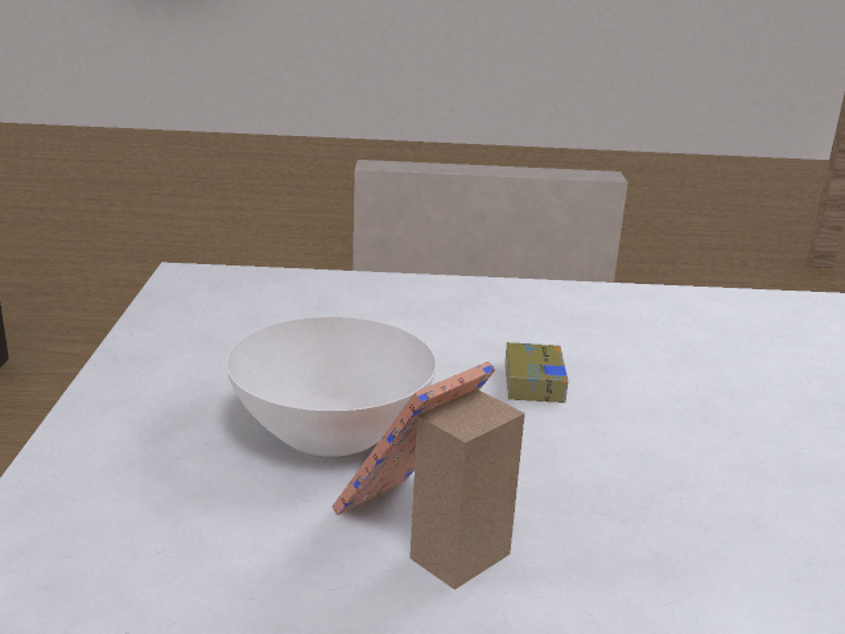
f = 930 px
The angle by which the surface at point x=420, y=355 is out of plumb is 19 deg.
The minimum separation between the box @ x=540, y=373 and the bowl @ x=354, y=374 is 9.6 centimetres.
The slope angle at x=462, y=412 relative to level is 0 deg.
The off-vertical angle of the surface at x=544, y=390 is 0 deg.
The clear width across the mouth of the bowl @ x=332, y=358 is 17.9 centimetres.
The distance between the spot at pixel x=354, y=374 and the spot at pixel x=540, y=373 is 18.0 centimetres.
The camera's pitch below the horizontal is 24 deg.
